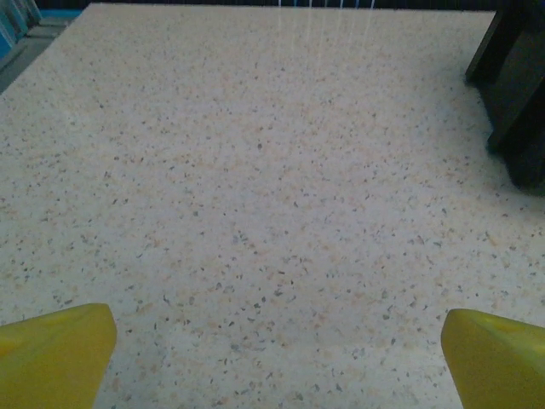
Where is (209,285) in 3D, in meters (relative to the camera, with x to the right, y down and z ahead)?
(-0.032, 0.042, 0.169)

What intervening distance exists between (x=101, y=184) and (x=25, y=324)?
15.1 cm

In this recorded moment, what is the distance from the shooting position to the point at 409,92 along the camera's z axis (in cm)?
27.8

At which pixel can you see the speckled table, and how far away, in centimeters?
(256, 188), 21.0 centimeters

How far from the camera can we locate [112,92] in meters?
0.279

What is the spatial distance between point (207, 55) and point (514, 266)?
0.296 metres

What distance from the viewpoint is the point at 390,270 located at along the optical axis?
17.4 centimetres

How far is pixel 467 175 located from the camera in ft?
0.714

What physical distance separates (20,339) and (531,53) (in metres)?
0.286

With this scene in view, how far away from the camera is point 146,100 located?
0.890 ft

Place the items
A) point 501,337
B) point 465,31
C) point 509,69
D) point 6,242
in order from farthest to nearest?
1. point 465,31
2. point 509,69
3. point 6,242
4. point 501,337

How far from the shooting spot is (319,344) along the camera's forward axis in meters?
0.151

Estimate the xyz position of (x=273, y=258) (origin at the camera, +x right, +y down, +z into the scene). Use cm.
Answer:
(0.1, 2.9, 17.9)

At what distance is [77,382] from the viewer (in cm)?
7.9

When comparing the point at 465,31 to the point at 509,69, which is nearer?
the point at 509,69

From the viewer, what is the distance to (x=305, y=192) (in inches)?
8.21

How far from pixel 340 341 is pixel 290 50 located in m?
0.273

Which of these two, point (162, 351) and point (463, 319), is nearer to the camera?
point (463, 319)
